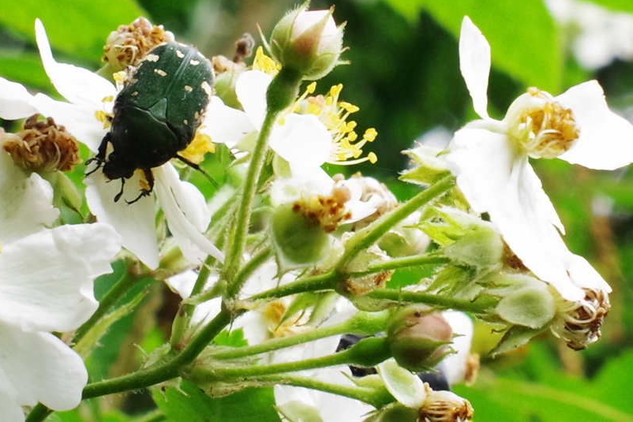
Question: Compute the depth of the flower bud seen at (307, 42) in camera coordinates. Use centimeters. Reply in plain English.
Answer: The camera sees the flower bud seen at (307, 42) at a depth of 9.4 cm.

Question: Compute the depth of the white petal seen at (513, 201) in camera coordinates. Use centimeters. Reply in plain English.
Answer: The camera sees the white petal seen at (513, 201) at a depth of 9.3 cm.

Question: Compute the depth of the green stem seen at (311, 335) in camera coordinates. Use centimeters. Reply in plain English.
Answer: The camera sees the green stem seen at (311, 335) at a depth of 9.0 cm.

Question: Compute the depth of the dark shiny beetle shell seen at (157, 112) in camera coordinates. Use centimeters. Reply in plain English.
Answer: The camera sees the dark shiny beetle shell seen at (157, 112) at a depth of 9.9 cm.

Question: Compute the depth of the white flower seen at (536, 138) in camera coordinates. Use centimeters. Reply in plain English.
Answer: The camera sees the white flower seen at (536, 138) at a depth of 9.8 cm.

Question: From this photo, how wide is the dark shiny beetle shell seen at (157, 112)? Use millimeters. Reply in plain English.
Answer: The breadth of the dark shiny beetle shell seen at (157, 112) is about 7 mm.

